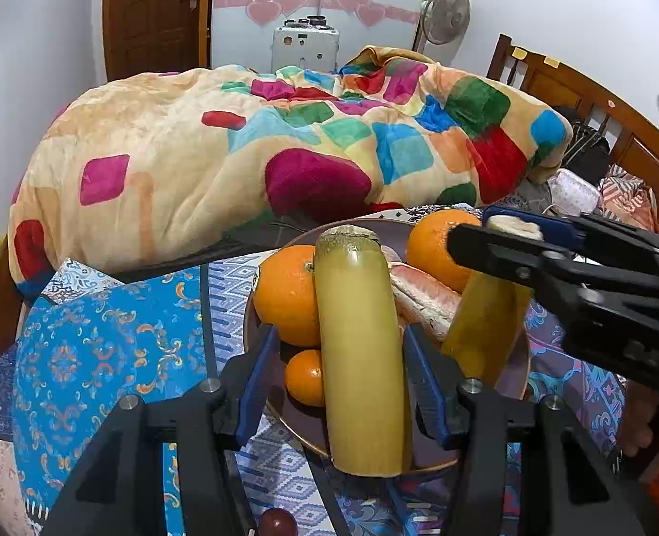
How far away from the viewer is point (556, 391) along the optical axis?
160 millimetres

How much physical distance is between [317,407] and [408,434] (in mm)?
59

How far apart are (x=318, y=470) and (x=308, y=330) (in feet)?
0.262

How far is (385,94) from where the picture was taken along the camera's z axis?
0.737 m

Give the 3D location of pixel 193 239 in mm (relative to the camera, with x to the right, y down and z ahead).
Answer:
(-173, -34, 340)

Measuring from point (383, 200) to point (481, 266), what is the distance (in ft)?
1.178

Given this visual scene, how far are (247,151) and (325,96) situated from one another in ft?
1.646

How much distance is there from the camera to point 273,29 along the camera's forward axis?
1314mm

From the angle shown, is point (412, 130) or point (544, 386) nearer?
point (544, 386)

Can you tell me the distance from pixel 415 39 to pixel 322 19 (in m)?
0.751

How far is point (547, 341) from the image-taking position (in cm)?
19.0

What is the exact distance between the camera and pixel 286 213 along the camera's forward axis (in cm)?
37.4

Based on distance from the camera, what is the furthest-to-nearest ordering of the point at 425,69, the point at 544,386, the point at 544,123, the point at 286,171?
1. the point at 425,69
2. the point at 544,123
3. the point at 286,171
4. the point at 544,386

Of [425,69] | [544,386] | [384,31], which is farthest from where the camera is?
[384,31]

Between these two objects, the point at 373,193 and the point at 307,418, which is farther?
the point at 373,193

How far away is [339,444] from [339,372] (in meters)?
0.032

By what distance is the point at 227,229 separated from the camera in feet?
1.158

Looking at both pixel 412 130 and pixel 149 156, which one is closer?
pixel 149 156

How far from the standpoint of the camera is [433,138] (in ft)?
1.624

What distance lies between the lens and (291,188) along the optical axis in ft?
1.145

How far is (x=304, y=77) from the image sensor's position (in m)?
0.760

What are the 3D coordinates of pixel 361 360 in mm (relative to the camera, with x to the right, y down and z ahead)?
(13, 37, 111)

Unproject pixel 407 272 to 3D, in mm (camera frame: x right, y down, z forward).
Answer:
(46, 3, 169)
